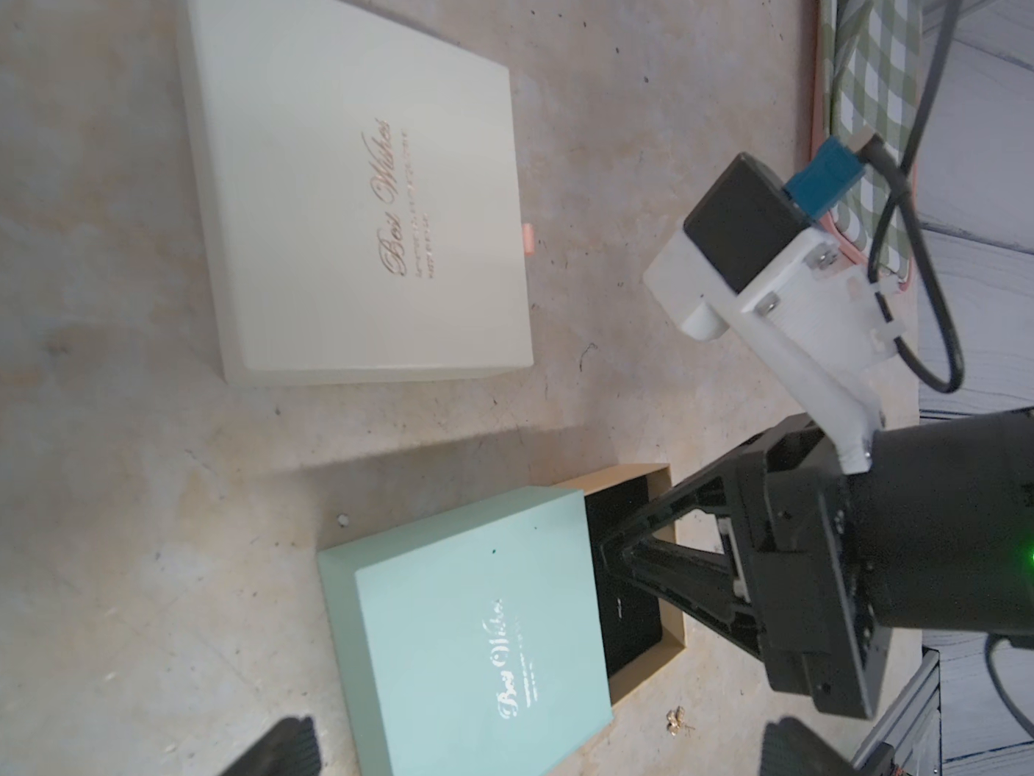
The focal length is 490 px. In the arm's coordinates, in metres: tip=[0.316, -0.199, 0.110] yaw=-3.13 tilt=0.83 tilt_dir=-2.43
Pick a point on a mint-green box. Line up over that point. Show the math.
Mint-green box: pixel (461, 600)
Spot straight below the gripper: (390, 645)
Gap right in the image: about 0.023 m
Gap up in the image: about 0.009 m
Image right, in the arm's axes = (cos(yaw), sin(yaw)) = (cos(-3.13), sin(-3.13)) = (-1.000, -0.012)
Image up, in the arm's axes = (-sin(yaw), cos(yaw)) = (0.012, -1.000)
Move = gap right * image right + gap up * image up = 0.023 * (-1.000, -0.012) + 0.009 * (0.012, -1.000) = (-0.023, -0.009) m
Target = tip + move = (0.316, -0.199) + (-0.023, -0.009) = (0.293, -0.208) m
Length of the move = sqrt((-0.023)^2 + (-0.009)^2) = 0.025 m
Lined up before moving (within 0.02 m)? 0.025 >= 0.02, so no
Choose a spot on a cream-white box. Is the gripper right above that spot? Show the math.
Cream-white box: pixel (348, 122)
Spot straight below the gripper: (390, 645)
Gap right in the image: about -0.014 m
Gap up in the image: about 0.137 m
Image right, in the arm's axes = (cos(yaw), sin(yaw)) = (cos(-3.13), sin(-3.13)) = (-1.000, -0.012)
Image up, in the arm's axes = (-sin(yaw), cos(yaw)) = (0.012, -1.000)
Move = gap right * image right + gap up * image up = -0.014 * (-1.000, -0.012) + 0.137 * (0.012, -1.000) = (0.016, -0.137) m
Target = tip + move = (0.316, -0.199) + (0.016, -0.137) = (0.332, -0.336) m
Length of the move = sqrt(0.016^2 + (-0.137)^2) = 0.138 m
Lined up (within 0.02 m)? 0.138 >= 0.02, so no
